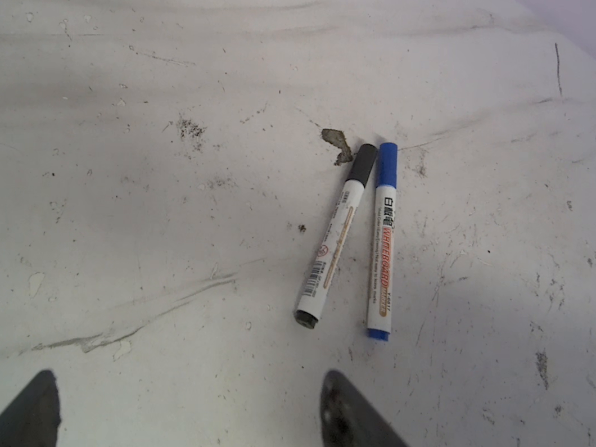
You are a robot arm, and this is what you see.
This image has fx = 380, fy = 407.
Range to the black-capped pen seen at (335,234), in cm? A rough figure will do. 27 cm
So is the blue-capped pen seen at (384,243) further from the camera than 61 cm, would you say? No
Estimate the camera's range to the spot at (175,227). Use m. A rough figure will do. 0.22 m
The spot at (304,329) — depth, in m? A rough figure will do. 0.26 m
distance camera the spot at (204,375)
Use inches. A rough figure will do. 9 in
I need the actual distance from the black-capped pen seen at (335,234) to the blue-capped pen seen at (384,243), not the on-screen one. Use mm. 43 mm
